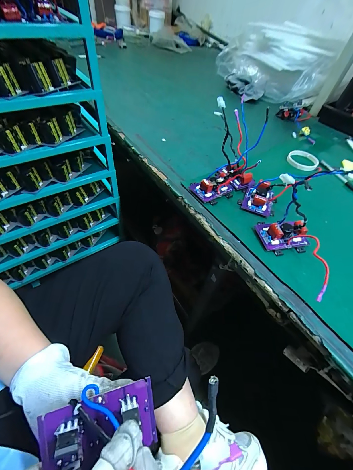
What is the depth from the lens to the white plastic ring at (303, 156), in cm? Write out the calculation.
Edges: (288, 153), (316, 168)
Actual size across the line of sight ≈ 9.4 cm
Size in the image = √((316 - 288)² + (168 - 153)²) = 32 px
Focal length ≈ 210 px
Distance from the camera = focal length × actual size / size in the image = 210 × 9.4 / 32 = 61.7 cm
